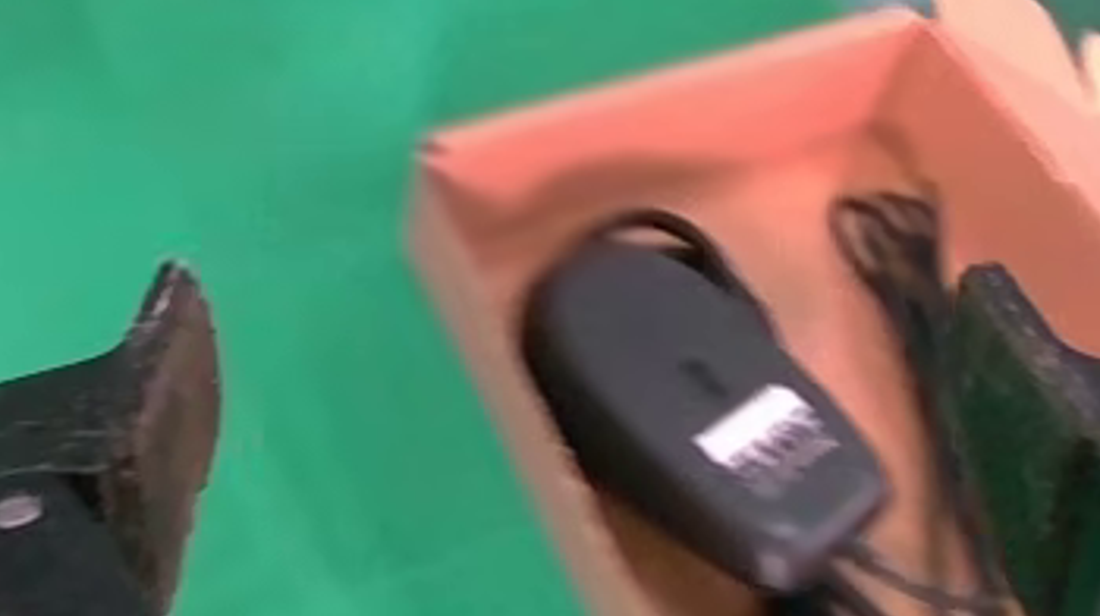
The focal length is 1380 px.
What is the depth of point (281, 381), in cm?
38.3
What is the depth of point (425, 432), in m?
0.382
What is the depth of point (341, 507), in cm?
36.4
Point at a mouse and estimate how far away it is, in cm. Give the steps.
Location: (702, 407)
Endpoints: (562, 263), (821, 571)
Apparent size = sqrt((821 - 562)^2 + (571 - 263)^2) = 402 px
Real size: about 10.1 cm
Depth = focal length * real size / apparent size = 1380 * 10.1 / 402 = 34.7 cm
